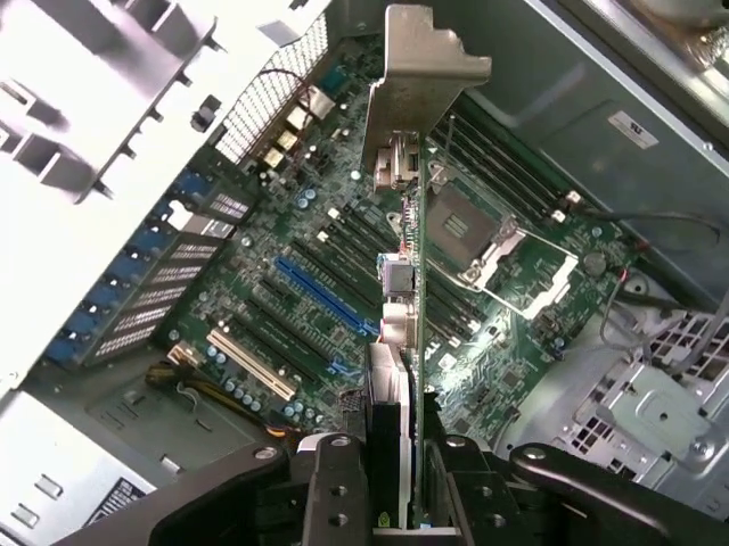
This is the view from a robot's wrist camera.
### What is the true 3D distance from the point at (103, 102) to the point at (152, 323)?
19.8 centimetres

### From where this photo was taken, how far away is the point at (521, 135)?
37.5 centimetres

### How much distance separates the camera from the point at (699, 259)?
34.8 centimetres

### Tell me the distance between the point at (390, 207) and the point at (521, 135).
12.6 centimetres

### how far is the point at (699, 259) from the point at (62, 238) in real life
53.0 centimetres

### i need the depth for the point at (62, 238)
38.9 centimetres

